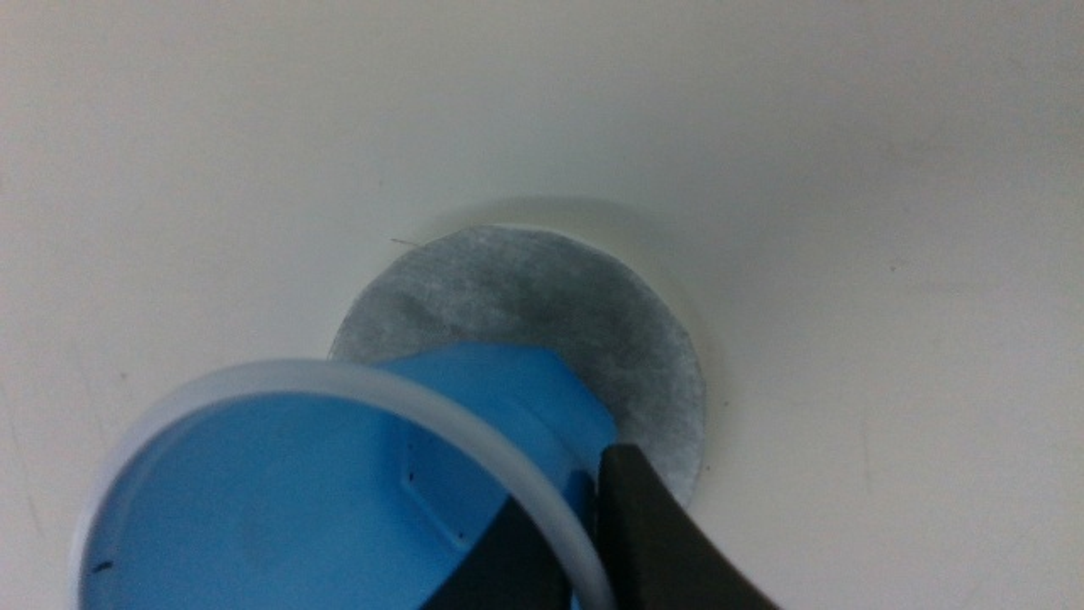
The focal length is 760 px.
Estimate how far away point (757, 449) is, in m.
0.173
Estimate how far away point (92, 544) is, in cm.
18.7
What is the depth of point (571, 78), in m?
0.172
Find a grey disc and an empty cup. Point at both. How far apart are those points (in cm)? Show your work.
Grey disc: at (559, 331), depth ≈ 17.3 cm
Empty cup: at (339, 492), depth ≈ 17.4 cm
Difference across the image ≈ 6.2 cm
Depth difference = 17.4 - 17.3 = 0.1 cm
Distance = √(difference across the image² + depth difference²) = √(6.2² + 0.1²) = 6.2 cm
